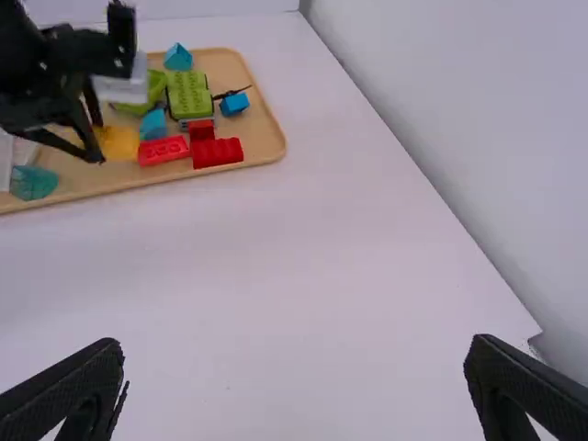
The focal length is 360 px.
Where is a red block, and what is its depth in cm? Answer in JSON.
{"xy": [156, 152], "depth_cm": 44.6}
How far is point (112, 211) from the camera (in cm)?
40.9
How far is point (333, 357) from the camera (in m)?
0.351
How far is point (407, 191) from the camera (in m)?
0.496
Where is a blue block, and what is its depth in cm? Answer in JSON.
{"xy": [233, 105], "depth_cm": 49.9}
